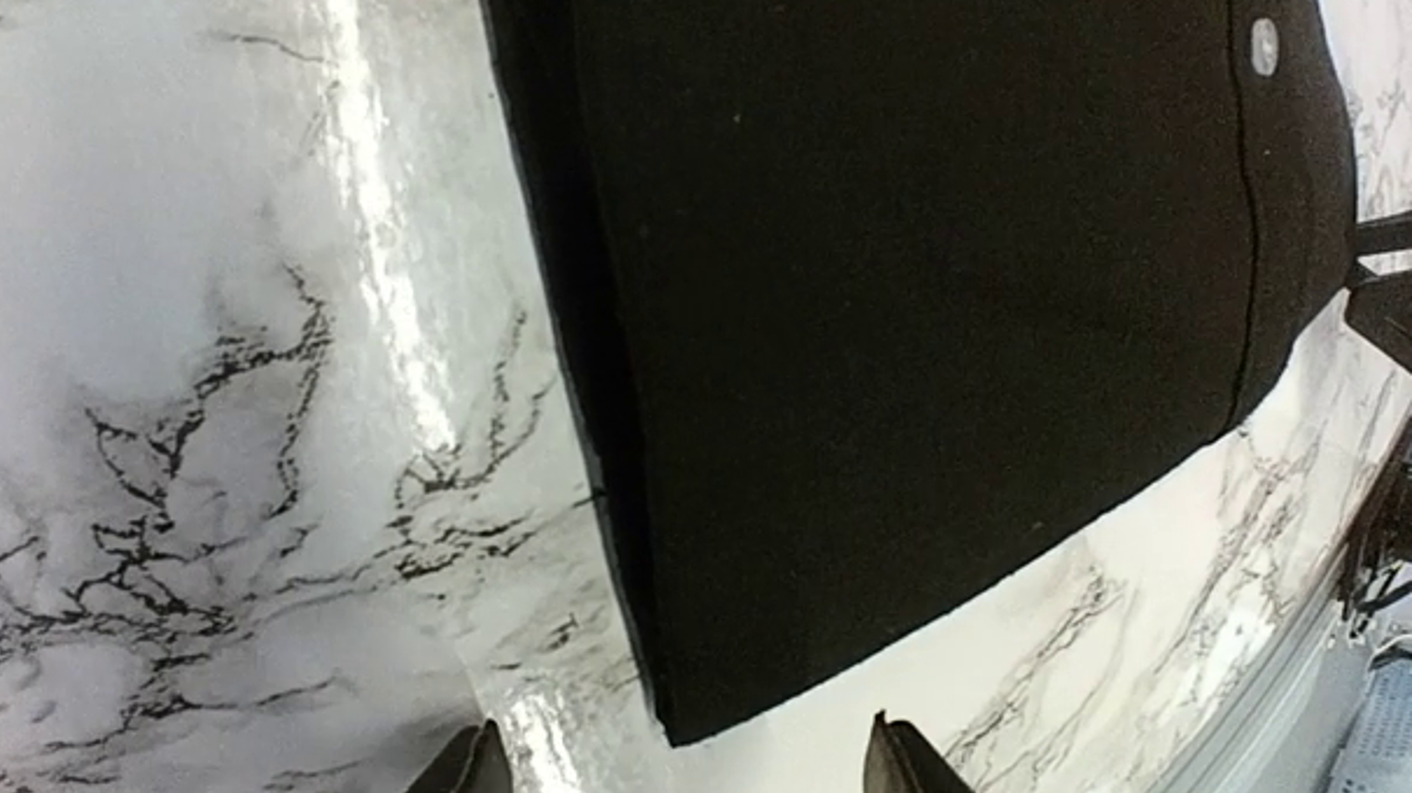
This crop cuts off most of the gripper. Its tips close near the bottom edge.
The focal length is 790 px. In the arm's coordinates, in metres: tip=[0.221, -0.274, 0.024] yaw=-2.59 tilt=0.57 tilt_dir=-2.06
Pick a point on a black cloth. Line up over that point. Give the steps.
Black cloth: pixel (937, 222)
Where the gripper would land: (632, 706)
Error right in the image ≈ 0.052 m
Error up in the image ≈ 0.069 m
Image right, in the arm's axes = (cos(yaw), sin(yaw)) = (cos(-2.59), sin(-2.59)) = (-0.852, -0.524)
Image up, in the arm's axes = (-sin(yaw), cos(yaw)) = (0.524, -0.852)
Move = error right · image right + error up · image up = 0.052 · (-0.852, -0.524) + 0.069 · (0.524, -0.852) = (-0.008, -0.086) m
Target = tip + move = (0.221, -0.274) + (-0.008, -0.086) = (0.213, -0.360) m
Distance to move = √((-0.008)² + (-0.086)²) = 0.086 m
Already lined up (within 0.02 m)? 0.086 ≥ 0.02, so no
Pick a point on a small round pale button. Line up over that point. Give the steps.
Small round pale button: pixel (1263, 31)
Where the gripper would land: (632, 706)
Error right in the image ≈ 0.202 m
Error up in the image ≈ 0.132 m
Image right, in the arm's axes = (cos(yaw), sin(yaw)) = (cos(-2.59), sin(-2.59)) = (-0.852, -0.524)
Image up, in the arm's axes = (-sin(yaw), cos(yaw)) = (0.524, -0.852)
Move = error right · image right + error up · image up = 0.202 · (-0.852, -0.524) + 0.132 · (0.524, -0.852) = (-0.103, -0.218) m
Target = tip + move = (0.221, -0.274) + (-0.103, -0.218) = (0.118, -0.492) m
Distance to move = √((-0.103)² + (-0.218)²) = 0.241 m
Already lined up (within 0.02 m)? 0.241 ≥ 0.02, so no
